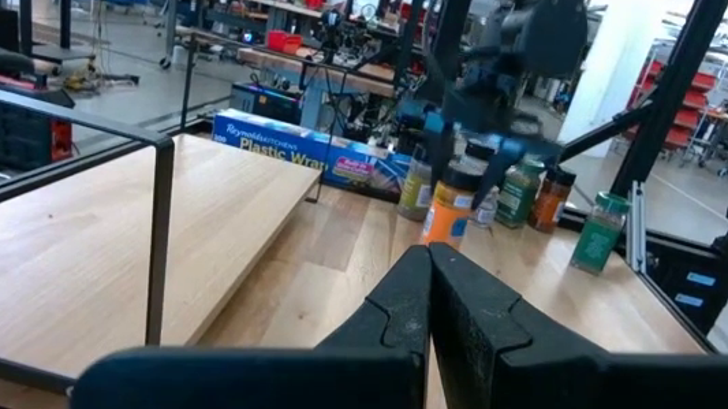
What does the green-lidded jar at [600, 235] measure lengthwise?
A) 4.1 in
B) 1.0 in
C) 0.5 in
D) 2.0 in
A
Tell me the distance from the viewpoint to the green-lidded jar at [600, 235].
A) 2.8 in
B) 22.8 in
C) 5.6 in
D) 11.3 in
B
